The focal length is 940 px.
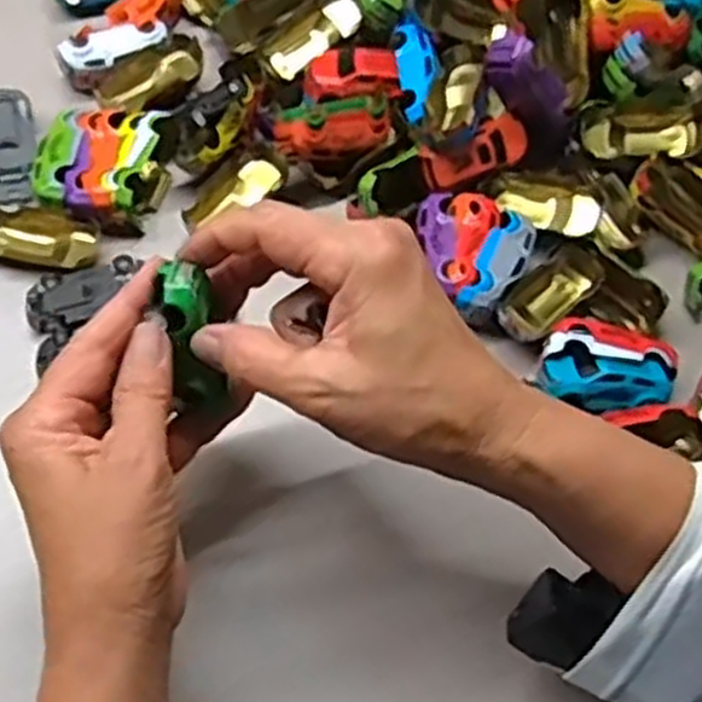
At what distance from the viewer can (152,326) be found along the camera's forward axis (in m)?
0.35

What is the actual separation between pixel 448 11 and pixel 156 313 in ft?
1.00

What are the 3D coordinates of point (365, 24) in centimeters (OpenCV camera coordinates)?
(0.6, -18.5, 56.7)

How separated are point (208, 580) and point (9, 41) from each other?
0.35m

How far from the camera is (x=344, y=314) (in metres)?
0.33

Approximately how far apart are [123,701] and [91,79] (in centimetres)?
36.0

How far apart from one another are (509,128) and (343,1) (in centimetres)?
12.5

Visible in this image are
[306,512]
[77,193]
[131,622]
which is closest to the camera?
[131,622]

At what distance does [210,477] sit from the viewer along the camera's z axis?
43.3 centimetres

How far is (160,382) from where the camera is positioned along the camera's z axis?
1.146ft

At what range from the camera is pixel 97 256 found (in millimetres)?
485

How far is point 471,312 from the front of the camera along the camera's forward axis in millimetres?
484

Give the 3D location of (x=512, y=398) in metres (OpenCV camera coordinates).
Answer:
(0.057, 0.018, 0.340)

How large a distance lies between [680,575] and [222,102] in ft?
1.06

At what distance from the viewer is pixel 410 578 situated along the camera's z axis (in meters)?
0.42

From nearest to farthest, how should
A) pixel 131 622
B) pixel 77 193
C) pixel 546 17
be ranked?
pixel 131 622 < pixel 77 193 < pixel 546 17

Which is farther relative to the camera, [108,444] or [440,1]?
[440,1]

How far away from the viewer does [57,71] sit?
1.773 feet

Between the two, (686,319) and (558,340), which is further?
(686,319)

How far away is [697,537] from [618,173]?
25.7 cm

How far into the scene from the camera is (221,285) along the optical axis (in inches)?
14.90

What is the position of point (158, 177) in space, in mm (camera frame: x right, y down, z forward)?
(-106, -94, 521)

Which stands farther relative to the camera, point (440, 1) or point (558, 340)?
point (440, 1)
